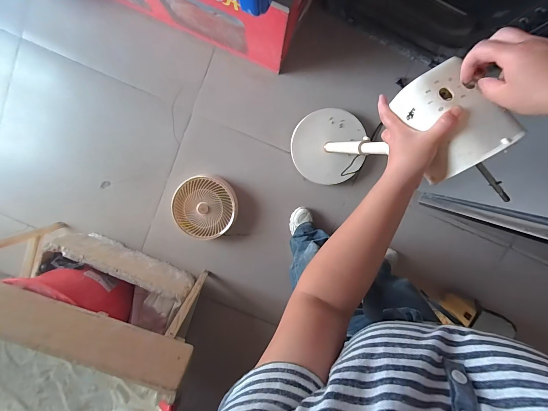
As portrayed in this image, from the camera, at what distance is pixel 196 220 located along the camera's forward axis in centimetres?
117.6

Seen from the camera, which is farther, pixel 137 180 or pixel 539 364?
pixel 137 180

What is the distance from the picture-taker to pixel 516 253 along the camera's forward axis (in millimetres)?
1337

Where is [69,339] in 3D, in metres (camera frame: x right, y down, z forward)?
(-0.503, 0.327, 0.639)

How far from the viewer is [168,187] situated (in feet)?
3.927

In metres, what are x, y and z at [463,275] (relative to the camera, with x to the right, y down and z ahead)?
(1.005, 0.370, 1.517)

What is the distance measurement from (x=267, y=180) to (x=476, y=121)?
0.954m

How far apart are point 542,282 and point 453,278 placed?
1.138 ft

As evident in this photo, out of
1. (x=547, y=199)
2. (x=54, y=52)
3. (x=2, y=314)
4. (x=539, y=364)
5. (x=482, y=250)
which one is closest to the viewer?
(x=539, y=364)

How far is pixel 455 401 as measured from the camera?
21.7 cm

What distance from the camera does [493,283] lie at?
146.2 centimetres

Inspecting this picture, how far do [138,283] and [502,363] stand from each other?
3.456 feet

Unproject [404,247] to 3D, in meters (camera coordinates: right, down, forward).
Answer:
(0.785, 0.251, 1.698)

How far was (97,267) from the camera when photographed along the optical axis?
99.6 centimetres

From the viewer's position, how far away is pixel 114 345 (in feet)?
2.208

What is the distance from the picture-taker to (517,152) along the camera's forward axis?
0.825 meters

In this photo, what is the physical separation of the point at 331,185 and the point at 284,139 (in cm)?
29.1

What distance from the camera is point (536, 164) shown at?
2.615ft

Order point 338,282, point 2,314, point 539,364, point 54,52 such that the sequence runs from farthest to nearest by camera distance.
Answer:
point 54,52
point 2,314
point 338,282
point 539,364

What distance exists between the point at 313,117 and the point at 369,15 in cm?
46.2

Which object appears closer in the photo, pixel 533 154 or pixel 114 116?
pixel 533 154

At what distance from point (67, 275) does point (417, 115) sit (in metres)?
1.074
